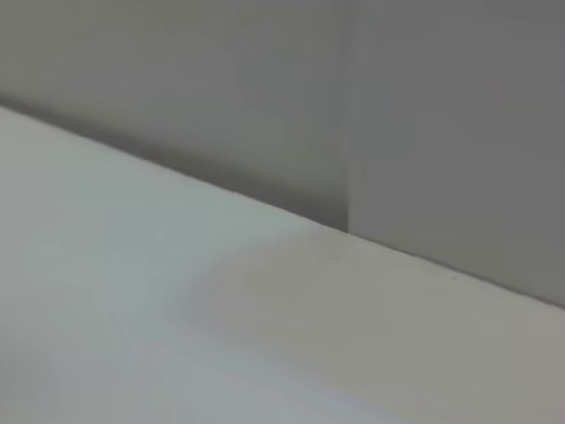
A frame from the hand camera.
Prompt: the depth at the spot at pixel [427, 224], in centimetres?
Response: The depth is 50.0 centimetres.

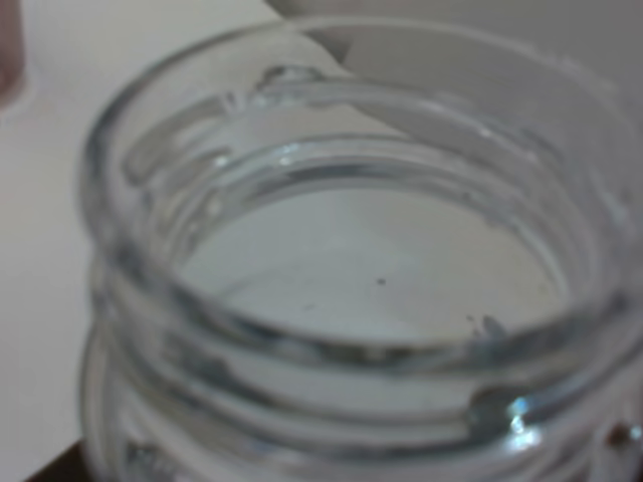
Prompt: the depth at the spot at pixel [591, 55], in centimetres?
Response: The depth is 35.4 centimetres.

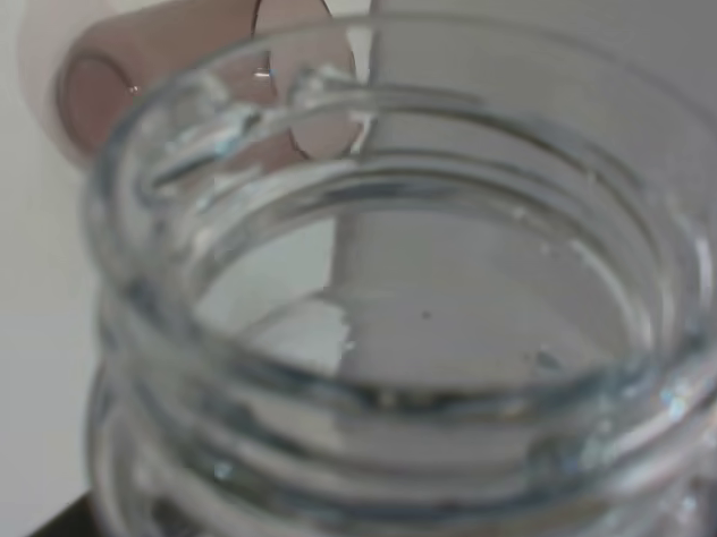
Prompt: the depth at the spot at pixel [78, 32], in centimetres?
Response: The depth is 28.3 centimetres.

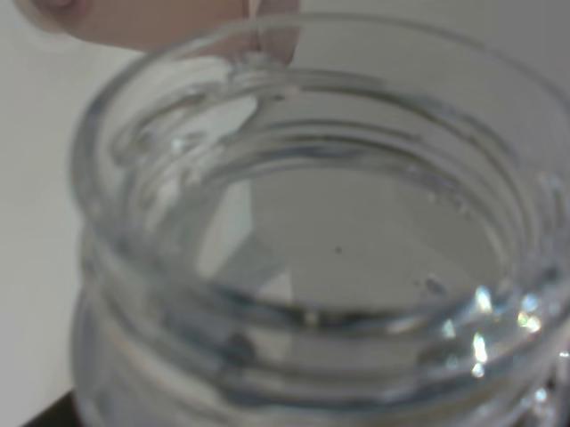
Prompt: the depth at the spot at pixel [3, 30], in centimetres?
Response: The depth is 24.0 centimetres.

